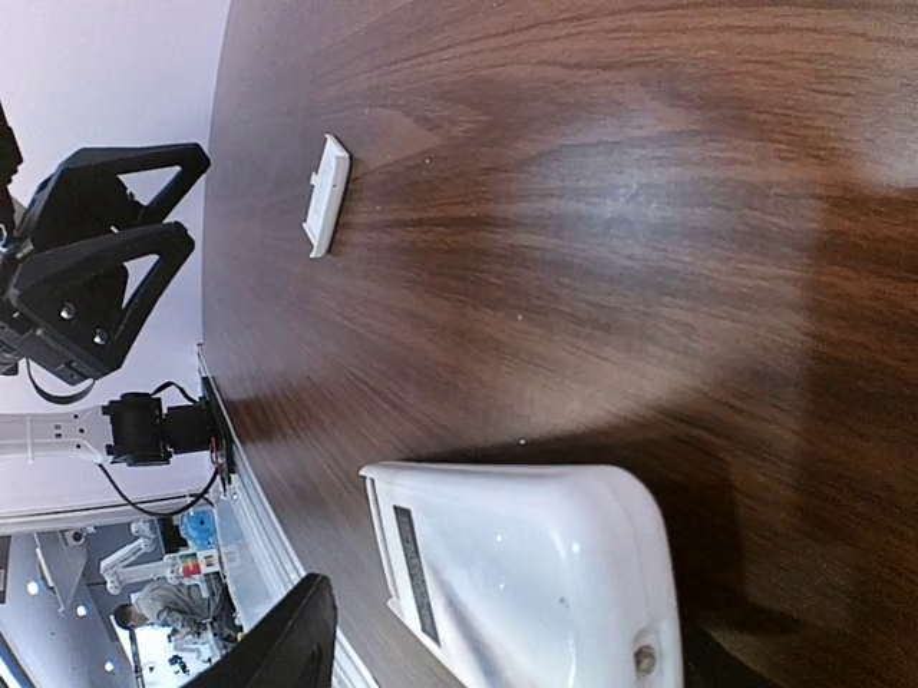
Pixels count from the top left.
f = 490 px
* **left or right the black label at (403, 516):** left
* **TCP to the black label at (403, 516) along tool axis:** 3 centimeters
